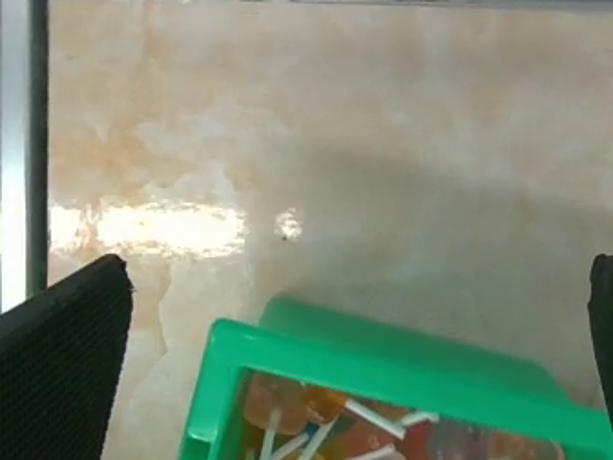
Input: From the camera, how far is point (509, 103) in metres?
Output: 0.270 m
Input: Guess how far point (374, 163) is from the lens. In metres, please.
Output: 0.277 m
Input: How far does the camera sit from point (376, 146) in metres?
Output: 0.276 m
